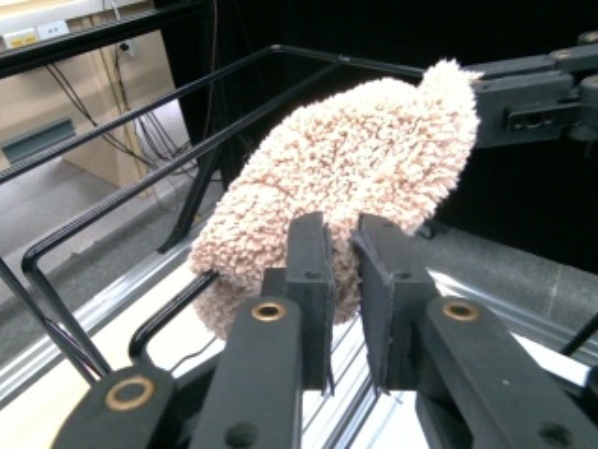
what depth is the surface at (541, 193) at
About 111 cm from the camera.
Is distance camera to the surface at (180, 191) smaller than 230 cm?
Yes
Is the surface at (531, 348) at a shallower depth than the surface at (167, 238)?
Yes
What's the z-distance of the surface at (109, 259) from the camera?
The surface at (109, 259) sits about 136 cm away.
